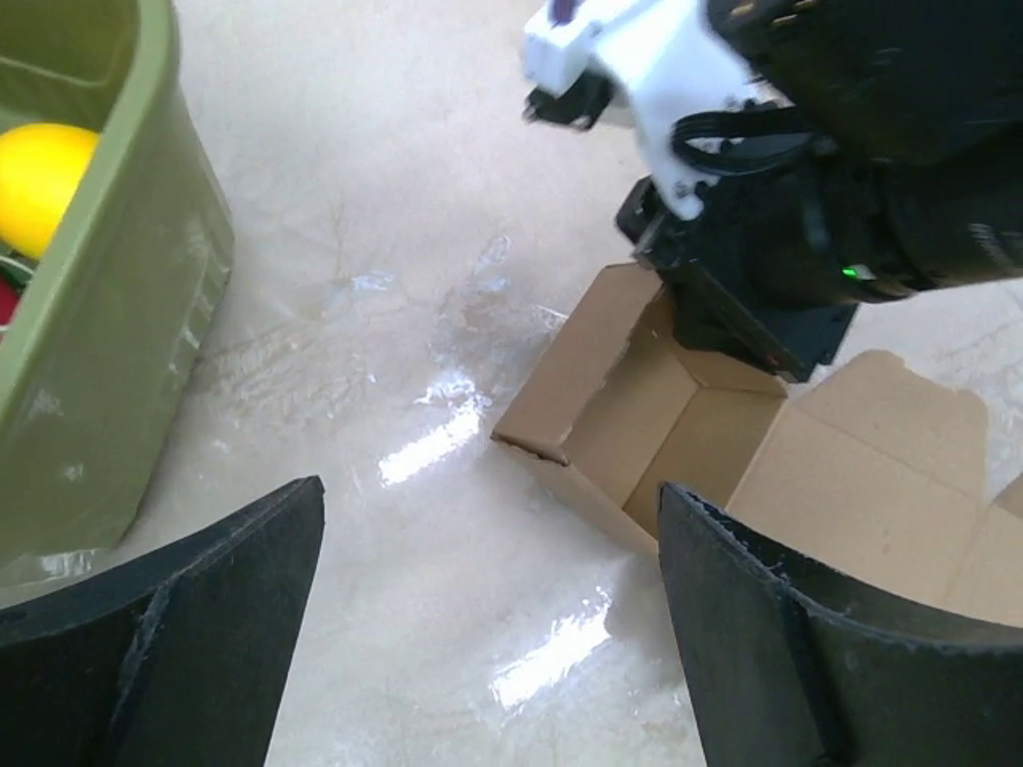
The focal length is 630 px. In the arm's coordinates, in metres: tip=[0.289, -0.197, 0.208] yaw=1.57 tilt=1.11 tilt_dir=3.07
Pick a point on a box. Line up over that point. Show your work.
Box: pixel (857, 472)
Where the gripper would land: (452, 528)
Error right in the image ~ 0.184 m
Error up in the image ~ 0.023 m
Image right, in the arm's axes = (cos(yaw), sin(yaw)) = (cos(1.57), sin(1.57)) = (0.001, 1.000)
Image up, in the arm's axes = (-sin(yaw), cos(yaw)) = (-1.000, 0.001)
Move = error right * image right + error up * image up = 0.184 * (0.001, 1.000) + 0.023 * (-1.000, 0.001) = (-0.023, 0.184) m
Target = tip + move = (0.289, -0.197) + (-0.023, 0.184) = (0.266, -0.013) m
Distance to move = sqrt((-0.023)**2 + 0.184**2) = 0.185 m
Lined up already (within 0.02 m)? 0.185 >= 0.02, so no
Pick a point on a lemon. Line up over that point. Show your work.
Lemon: pixel (43, 155)
Where the gripper would land: (452, 528)
Error right in the image ~ -0.183 m
Error up in the image ~ 0.152 m
Image right, in the arm's axes = (cos(yaw), sin(yaw)) = (cos(1.57), sin(1.57)) = (0.001, 1.000)
Image up, in the arm's axes = (-sin(yaw), cos(yaw)) = (-1.000, 0.001)
Move = error right * image right + error up * image up = -0.183 * (0.001, 1.000) + 0.152 * (-1.000, 0.001) = (-0.152, -0.183) m
Target = tip + move = (0.289, -0.197) + (-0.152, -0.183) = (0.137, -0.380) m
Distance to move = sqrt((-0.152)**2 + (-0.183)**2) = 0.238 m
Lined up already (within 0.02 m)? 0.238 >= 0.02, so no
